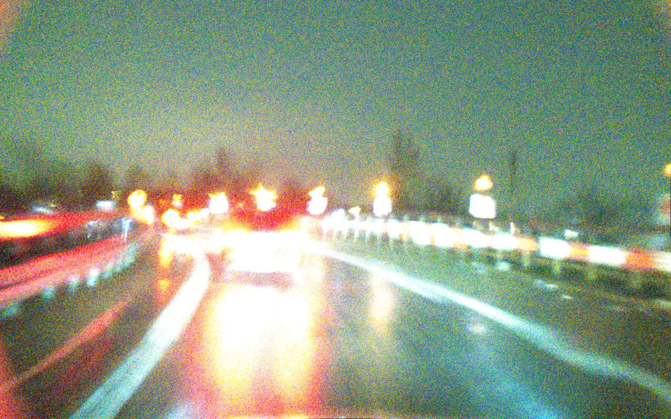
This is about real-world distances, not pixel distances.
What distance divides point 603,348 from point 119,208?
56045 mm

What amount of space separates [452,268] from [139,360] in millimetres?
11980

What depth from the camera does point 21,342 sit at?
631cm

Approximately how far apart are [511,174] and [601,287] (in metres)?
5.72

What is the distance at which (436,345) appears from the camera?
6986 mm

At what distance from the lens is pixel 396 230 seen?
75.2ft

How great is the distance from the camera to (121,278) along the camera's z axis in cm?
1243

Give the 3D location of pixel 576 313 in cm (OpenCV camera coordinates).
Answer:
(387, 168, 925)

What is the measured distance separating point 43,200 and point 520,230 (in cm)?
6862

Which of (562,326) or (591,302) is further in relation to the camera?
(591,302)

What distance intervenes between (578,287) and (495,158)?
227 inches

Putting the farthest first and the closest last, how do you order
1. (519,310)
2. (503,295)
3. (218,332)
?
(503,295) > (519,310) > (218,332)

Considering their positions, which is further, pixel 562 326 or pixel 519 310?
pixel 519 310

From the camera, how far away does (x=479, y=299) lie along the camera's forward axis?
1082 centimetres

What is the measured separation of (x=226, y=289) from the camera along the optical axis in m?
10.8

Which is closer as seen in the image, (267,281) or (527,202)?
(267,281)

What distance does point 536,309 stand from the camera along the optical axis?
962 centimetres

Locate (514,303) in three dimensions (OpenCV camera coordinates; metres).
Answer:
(3.14, 1.68, 10.22)

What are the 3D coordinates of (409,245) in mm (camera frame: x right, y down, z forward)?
(2598, 1429, 21273)

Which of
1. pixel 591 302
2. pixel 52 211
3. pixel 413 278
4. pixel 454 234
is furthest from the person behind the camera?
pixel 52 211

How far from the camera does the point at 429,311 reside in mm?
9364

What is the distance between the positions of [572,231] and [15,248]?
1076 centimetres

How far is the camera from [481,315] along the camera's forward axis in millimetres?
8840
